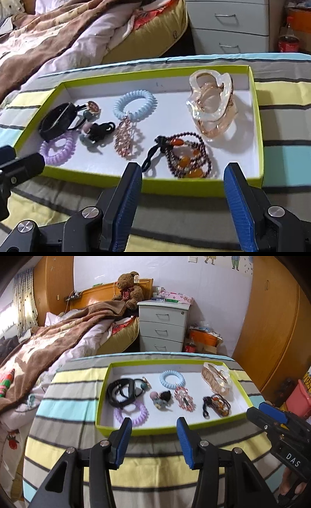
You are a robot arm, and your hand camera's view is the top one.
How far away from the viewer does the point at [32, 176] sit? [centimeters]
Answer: 15.8 cm.
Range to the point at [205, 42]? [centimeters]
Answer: 102.5 cm.
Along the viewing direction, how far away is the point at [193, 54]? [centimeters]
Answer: 117.0 cm.
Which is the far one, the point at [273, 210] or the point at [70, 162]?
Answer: The point at [70, 162].
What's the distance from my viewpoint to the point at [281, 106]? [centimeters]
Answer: 22.8 cm.
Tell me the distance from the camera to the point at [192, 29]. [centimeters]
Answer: 102.3 cm.
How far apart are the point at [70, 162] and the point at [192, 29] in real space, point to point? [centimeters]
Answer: 96.7 cm.
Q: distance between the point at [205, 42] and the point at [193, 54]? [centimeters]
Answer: 15.1 cm.
